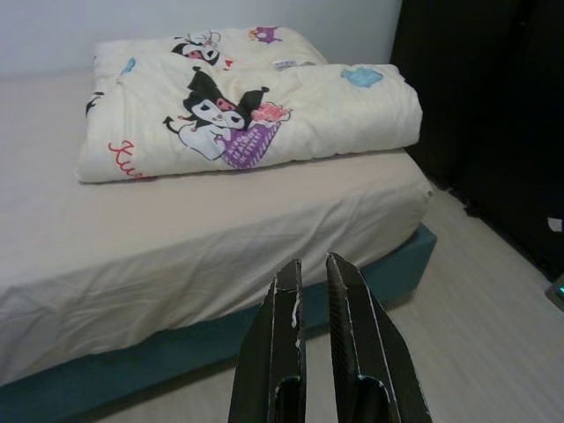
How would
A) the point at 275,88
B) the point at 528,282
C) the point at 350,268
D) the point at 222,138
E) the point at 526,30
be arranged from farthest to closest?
the point at 528,282 > the point at 526,30 > the point at 275,88 > the point at 222,138 > the point at 350,268

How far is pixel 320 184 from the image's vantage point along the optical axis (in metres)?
0.663

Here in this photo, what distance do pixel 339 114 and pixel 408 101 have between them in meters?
0.145

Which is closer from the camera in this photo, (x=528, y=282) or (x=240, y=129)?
(x=240, y=129)

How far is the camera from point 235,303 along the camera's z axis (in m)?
0.646

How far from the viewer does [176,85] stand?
72.9cm

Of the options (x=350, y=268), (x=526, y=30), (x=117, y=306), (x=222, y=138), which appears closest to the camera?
(x=350, y=268)

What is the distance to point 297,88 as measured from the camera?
759 mm

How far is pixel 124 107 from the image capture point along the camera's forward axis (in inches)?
26.46

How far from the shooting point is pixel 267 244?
0.601 m

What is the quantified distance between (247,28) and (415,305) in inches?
39.19

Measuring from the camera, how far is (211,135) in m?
0.648

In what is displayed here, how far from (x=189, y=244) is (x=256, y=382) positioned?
1.695 feet

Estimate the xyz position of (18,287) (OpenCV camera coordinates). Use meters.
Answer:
(-0.372, 0.105, 0.499)

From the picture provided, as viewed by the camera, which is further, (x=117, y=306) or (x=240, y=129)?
(x=240, y=129)

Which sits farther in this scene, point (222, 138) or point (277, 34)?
point (277, 34)

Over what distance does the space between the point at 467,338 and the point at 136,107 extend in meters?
1.003

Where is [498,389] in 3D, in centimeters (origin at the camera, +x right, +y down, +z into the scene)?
(53.1, 43.9, 89.1)

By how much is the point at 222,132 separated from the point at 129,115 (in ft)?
0.580

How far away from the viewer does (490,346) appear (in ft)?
3.182

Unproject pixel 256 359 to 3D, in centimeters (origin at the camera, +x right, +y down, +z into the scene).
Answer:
(-0.6, 3.0, 7.3)

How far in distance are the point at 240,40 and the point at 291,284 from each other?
3.701 feet

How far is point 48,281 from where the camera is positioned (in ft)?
1.667
